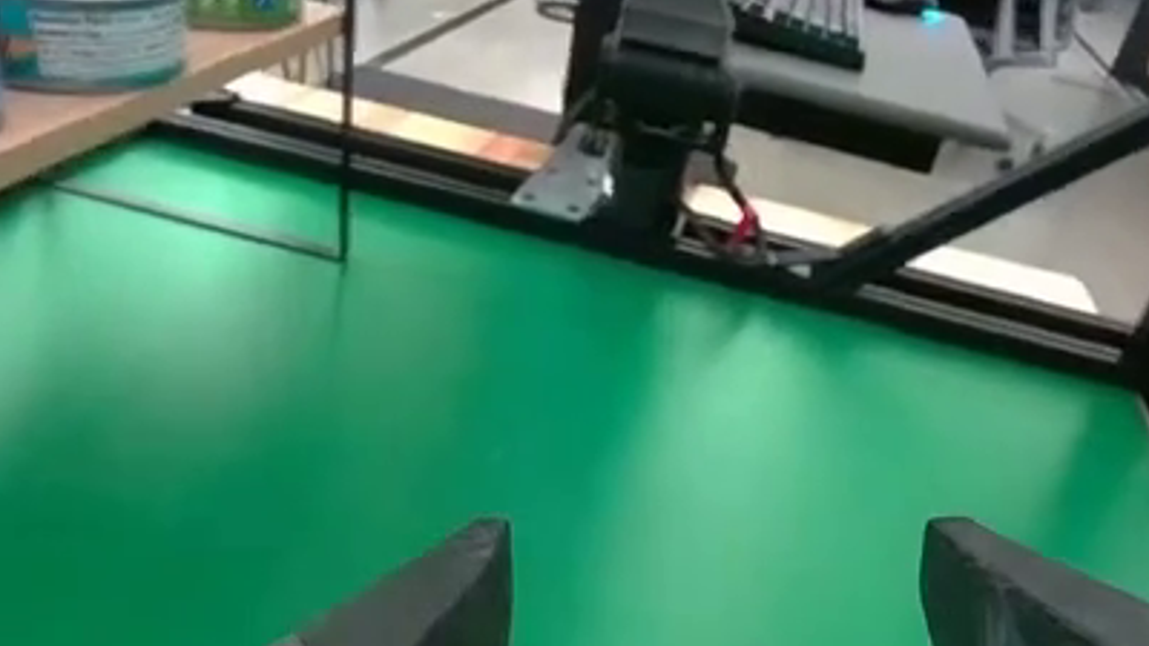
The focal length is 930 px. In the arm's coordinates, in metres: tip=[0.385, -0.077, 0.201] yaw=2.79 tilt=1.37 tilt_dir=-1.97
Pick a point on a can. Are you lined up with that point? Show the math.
Can: at (90, 1)
Spot straight below the gripper: below the picture
Error right in the picture ≈ -0.198 m
Error up in the picture ≈ 0.258 m
Picture right, in the arm's axes = (cos(yaw), sin(yaw)) = (cos(2.79), sin(2.79)) = (-0.939, 0.344)
Picture up, in the arm's axes = (-sin(yaw), cos(yaw)) = (-0.344, -0.939)
Move = error right × picture right + error up × picture up = -0.198 × (-0.939, 0.344) + 0.258 × (-0.344, -0.939) = (0.097, -0.310) m
New position = tip + move = (0.385, -0.077) + (0.097, -0.310) = (0.482, -0.387) m
Distance to move = √(0.097² + (-0.310)²) = 0.325 m
Lined up (within 0.02 m)? 0.325 ≥ 0.02, so no
